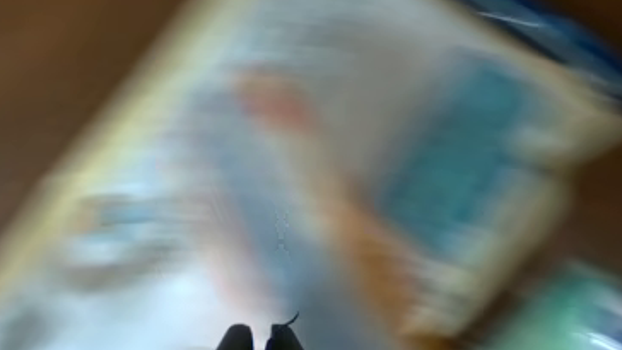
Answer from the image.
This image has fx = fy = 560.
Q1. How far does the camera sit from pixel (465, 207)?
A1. Depth: 19.3 centimetres.

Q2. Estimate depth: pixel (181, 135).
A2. Roughly 19.6 centimetres.

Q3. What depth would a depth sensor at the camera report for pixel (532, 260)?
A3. Maybe 19.2 centimetres.

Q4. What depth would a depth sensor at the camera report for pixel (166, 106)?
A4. It's about 19.8 centimetres away.

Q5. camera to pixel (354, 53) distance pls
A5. It's about 19.7 centimetres away.

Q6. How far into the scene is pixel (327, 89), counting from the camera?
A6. Pixel (327, 89) sits about 19.6 centimetres away.

